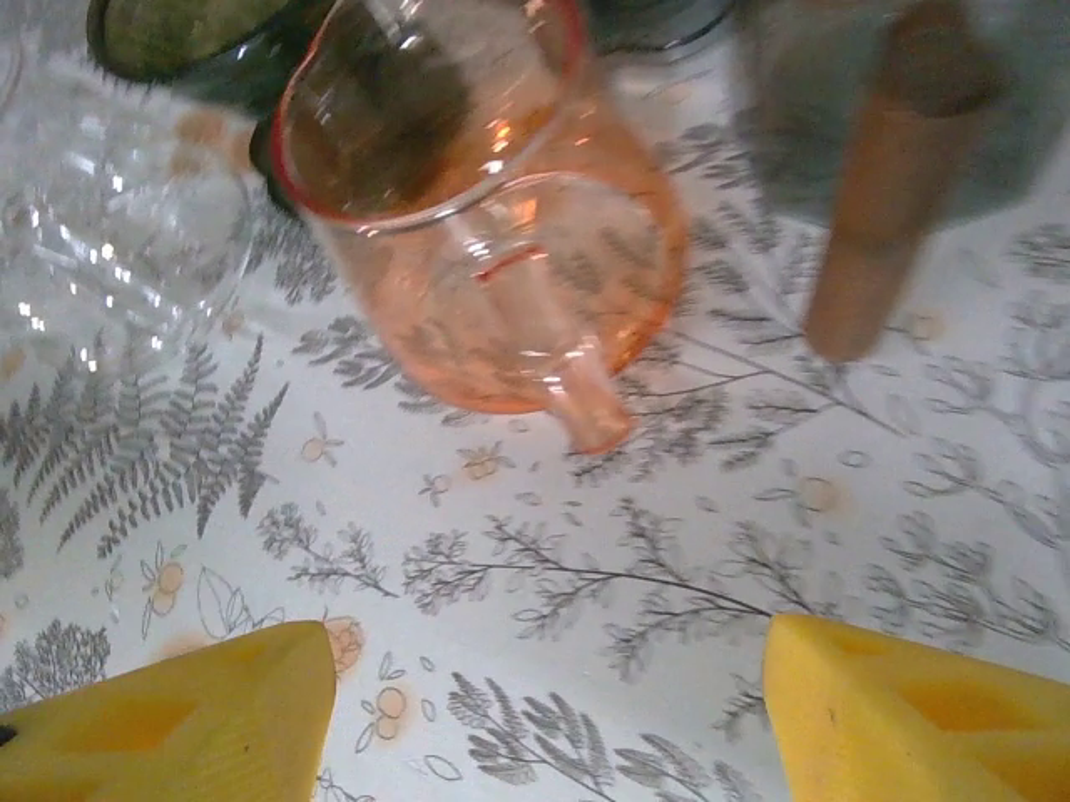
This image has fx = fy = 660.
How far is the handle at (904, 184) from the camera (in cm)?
10.9
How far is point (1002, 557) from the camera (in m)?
0.152
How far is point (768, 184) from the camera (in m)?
0.205
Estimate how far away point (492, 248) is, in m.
0.135
